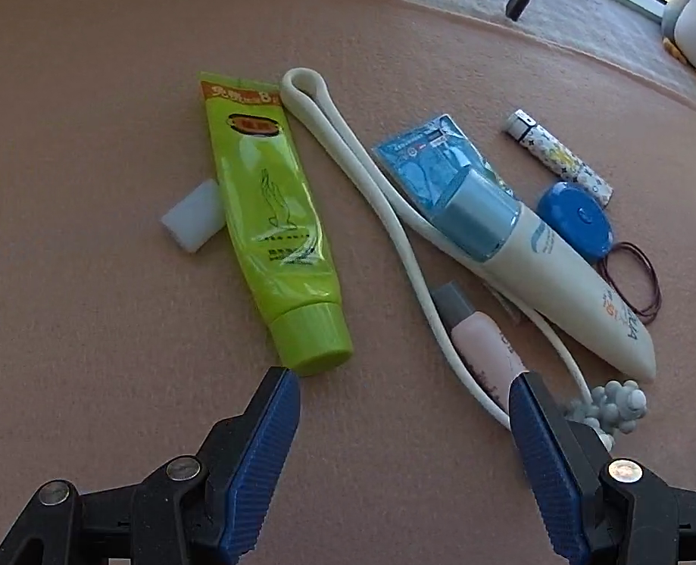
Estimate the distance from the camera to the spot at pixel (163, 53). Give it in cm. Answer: 23.2
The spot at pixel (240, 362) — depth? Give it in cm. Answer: 17.7
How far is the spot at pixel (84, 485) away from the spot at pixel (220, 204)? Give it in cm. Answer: 12.6
